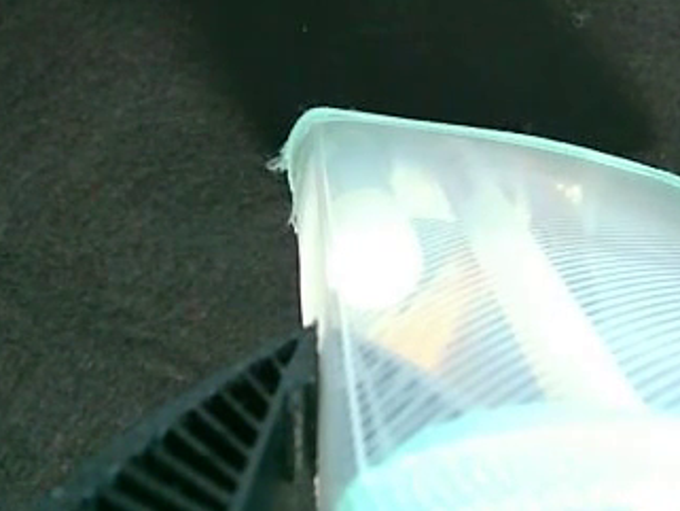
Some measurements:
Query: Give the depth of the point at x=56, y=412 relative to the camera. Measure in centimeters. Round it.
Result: 24 centimeters
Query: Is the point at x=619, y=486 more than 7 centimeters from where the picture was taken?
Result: Yes
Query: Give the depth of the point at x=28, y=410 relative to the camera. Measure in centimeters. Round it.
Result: 24 centimeters
